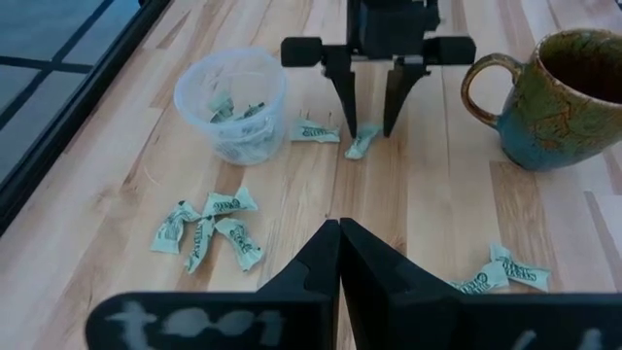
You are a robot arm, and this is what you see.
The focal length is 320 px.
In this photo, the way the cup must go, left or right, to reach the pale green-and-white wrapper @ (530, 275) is right.
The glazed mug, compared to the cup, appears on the right side in the image.
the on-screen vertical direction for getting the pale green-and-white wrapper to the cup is up
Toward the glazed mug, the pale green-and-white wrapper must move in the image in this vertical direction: up.
